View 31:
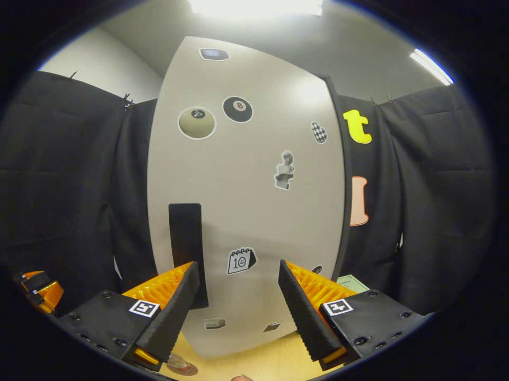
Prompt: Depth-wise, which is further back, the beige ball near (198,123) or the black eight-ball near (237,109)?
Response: black eight-ball

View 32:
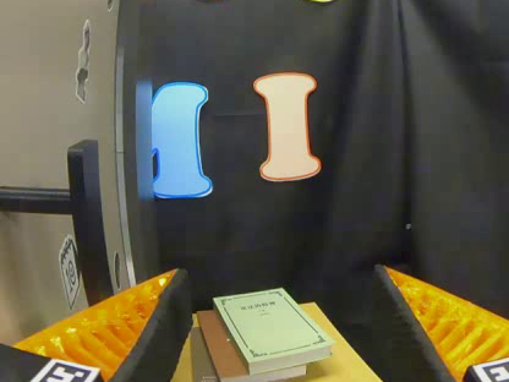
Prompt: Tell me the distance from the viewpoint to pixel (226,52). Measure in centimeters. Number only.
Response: 82

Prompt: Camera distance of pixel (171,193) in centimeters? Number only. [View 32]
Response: 81

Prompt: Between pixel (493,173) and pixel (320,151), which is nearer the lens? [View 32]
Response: pixel (493,173)

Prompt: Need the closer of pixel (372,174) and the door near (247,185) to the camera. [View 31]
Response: door near (247,185)

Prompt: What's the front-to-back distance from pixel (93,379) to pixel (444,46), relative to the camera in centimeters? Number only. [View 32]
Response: 70

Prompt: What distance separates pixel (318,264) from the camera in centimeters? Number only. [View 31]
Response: 30

